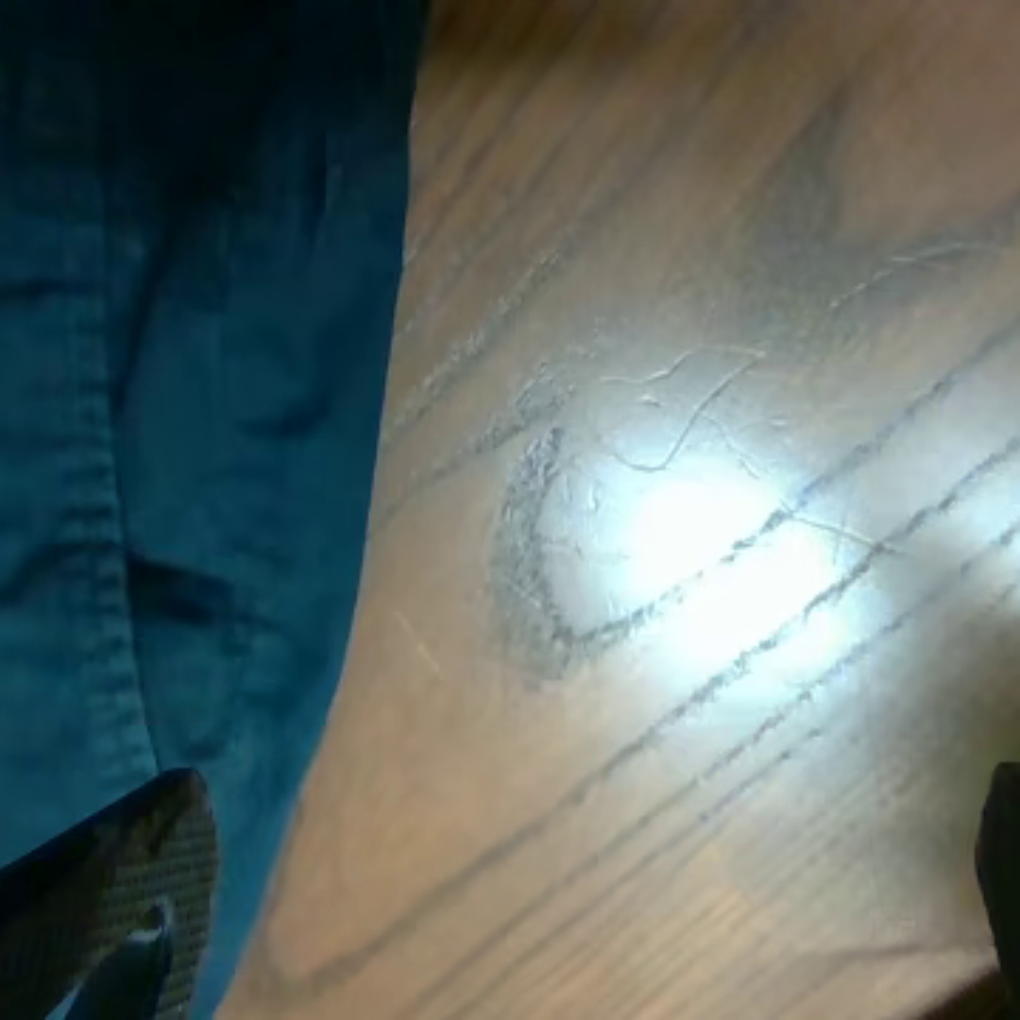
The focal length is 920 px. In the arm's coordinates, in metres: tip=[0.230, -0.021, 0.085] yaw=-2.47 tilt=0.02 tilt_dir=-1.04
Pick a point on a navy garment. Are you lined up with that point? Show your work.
Navy garment: pixel (46, 202)
Spot straight below the gripper: (590, 481)
Error right in the picture ~ -0.099 m
Error up in the picture ~ 0.054 m
Picture right, in the arm's axes = (cos(yaw), sin(yaw)) = (cos(-2.47), sin(-2.47)) = (-0.783, -0.622)
Picture up, in the arm's axes = (-sin(yaw), cos(yaw)) = (0.622, -0.783)
Move = error right * picture right + error up * picture up = -0.099 * (-0.783, -0.622) + 0.054 * (0.622, -0.783) = (0.111, 0.019) m
Target = tip + move = (0.230, -0.021) + (0.111, 0.019) = (0.341, -0.002) m
Distance to move = sqrt(0.111**2 + 0.019**2) = 0.113 m
Lined up (within 0.02 m)? 0.113 >= 0.02, so no
